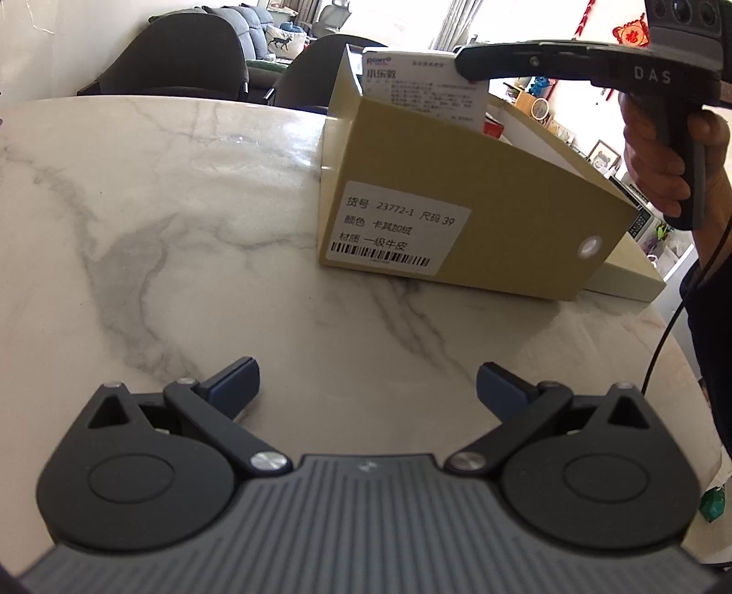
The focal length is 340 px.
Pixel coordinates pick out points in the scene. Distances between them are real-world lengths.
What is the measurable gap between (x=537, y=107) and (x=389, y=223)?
341.5 cm

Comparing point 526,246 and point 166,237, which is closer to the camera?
point 166,237

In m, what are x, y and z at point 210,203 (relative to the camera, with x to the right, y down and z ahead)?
(-0.125, -0.062, 0.246)

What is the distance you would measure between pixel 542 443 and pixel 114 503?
0.289 feet

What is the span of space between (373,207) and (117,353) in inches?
6.61

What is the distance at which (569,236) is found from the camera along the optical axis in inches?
8.98

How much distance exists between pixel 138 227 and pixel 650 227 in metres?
2.243

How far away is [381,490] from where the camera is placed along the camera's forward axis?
5.4cm

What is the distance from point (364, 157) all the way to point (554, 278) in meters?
0.194

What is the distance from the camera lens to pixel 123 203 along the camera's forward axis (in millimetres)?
214

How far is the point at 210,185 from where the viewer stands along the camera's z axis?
263 millimetres

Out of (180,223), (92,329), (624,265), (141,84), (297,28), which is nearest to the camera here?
(92,329)

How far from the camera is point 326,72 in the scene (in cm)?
86.8

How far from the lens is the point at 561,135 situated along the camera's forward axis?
2.535 m

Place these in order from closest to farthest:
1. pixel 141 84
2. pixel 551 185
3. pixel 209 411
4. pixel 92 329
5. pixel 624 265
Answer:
1. pixel 209 411
2. pixel 92 329
3. pixel 551 185
4. pixel 624 265
5. pixel 141 84

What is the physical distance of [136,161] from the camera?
256 millimetres

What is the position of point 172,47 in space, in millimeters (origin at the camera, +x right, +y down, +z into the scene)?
(-586, -705, 718)

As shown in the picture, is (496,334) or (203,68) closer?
(496,334)

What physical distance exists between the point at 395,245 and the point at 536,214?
0.333 ft

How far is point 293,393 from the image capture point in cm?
16.4

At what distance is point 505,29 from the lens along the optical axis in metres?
3.159

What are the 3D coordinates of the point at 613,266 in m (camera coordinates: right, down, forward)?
(0.285, -0.018, 0.323)
